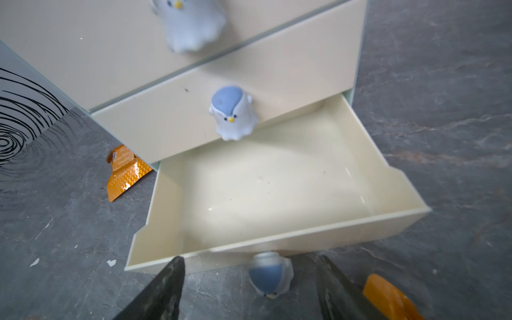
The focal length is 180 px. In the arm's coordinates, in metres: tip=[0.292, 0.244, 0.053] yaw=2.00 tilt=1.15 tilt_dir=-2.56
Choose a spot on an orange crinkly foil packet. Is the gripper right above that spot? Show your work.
Orange crinkly foil packet: pixel (126, 173)
Spot straight below the gripper: (258, 265)
Gap right in the picture ≈ -0.177 m
Gap up in the picture ≈ 0.105 m
Picture right, in the arm's axes = (cos(yaw), sin(yaw)) = (cos(2.00), sin(2.00)) = (-0.416, 0.909)
Picture up, in the arm's axes = (-sin(yaw), cos(yaw)) = (-0.909, -0.416)
Move = gap right × picture right + gap up × picture up = -0.177 × (-0.416, 0.909) + 0.105 × (-0.909, -0.416) = (-0.022, -0.205) m
Target = tip + move = (0.292, 0.244) + (-0.022, -0.205) = (0.270, 0.039) m
Length of the move = √((-0.022)² + (-0.205)²) = 0.206 m
Lined up (within 0.02 m)? 0.206 ≥ 0.02, so no
